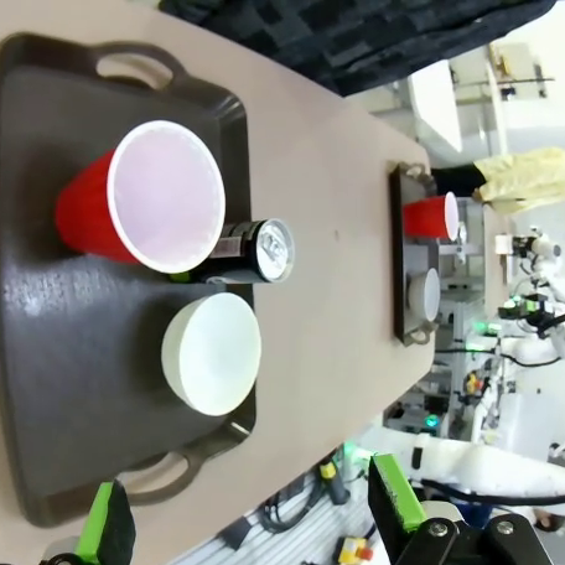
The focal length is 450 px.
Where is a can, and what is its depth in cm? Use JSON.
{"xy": [255, 250], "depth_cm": 35.0}
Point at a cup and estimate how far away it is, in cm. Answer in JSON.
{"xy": [148, 205], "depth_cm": 34.5}
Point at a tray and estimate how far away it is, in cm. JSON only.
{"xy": [93, 411], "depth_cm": 38.7}
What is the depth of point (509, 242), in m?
2.341
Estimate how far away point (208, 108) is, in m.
0.468
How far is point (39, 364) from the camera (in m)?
0.345
